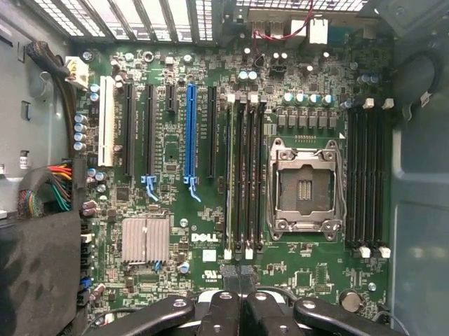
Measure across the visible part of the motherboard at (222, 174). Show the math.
Real span ≈ 30.5 cm
Edges: (88, 173), (388, 176)
Apparent span = √((388 − 88)² + (176 − 173)²) = 300 px
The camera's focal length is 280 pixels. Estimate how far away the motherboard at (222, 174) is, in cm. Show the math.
Depth = focal length × real span ÷ apparent span = 280 × 30.5 ÷ 300 = 28.5 cm
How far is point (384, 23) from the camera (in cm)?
26.3
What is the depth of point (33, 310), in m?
0.189
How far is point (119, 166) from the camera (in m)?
0.277
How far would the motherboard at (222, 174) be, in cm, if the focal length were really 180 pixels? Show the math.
Depth = focal length × real span ÷ apparent span = 180 × 30.5 ÷ 300 = 18.3 cm
